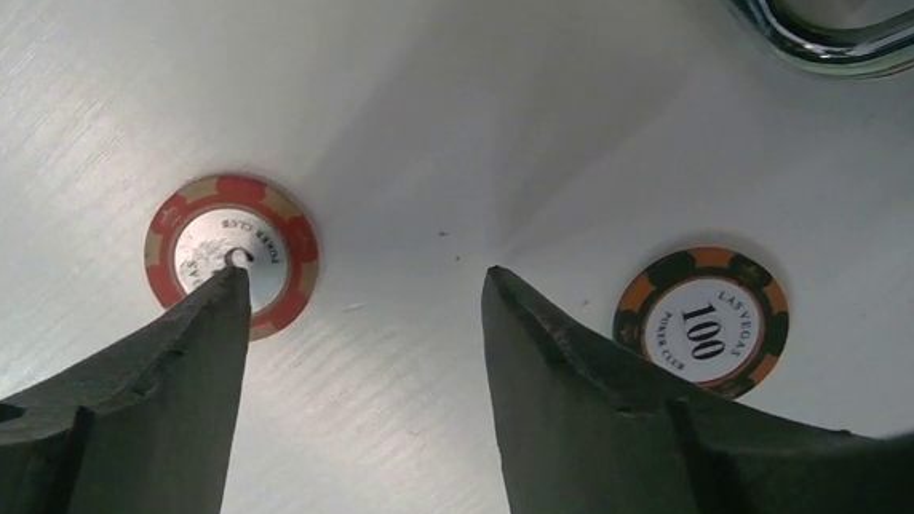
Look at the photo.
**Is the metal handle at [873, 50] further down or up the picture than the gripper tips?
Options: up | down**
up

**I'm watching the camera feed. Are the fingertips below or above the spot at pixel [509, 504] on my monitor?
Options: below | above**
above

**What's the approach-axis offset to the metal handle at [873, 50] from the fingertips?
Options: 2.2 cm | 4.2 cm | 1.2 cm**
2.2 cm

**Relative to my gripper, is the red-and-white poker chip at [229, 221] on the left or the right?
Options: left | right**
left

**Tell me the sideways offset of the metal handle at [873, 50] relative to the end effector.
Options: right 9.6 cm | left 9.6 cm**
right 9.6 cm

